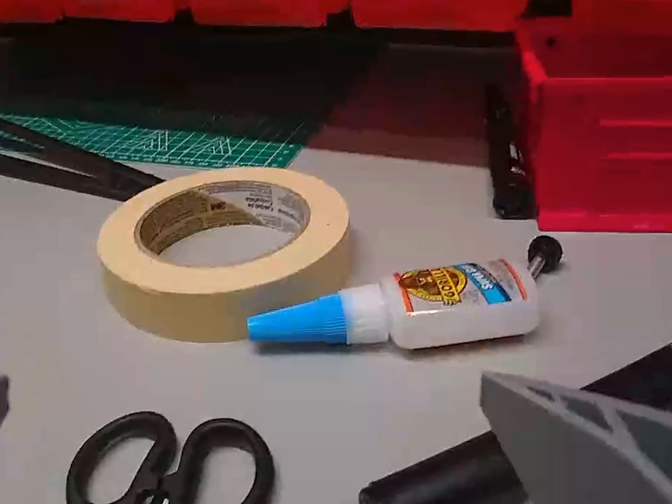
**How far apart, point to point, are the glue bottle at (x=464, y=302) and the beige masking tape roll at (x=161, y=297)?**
Around 117 mm, point to point.

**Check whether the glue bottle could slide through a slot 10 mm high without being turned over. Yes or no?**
No

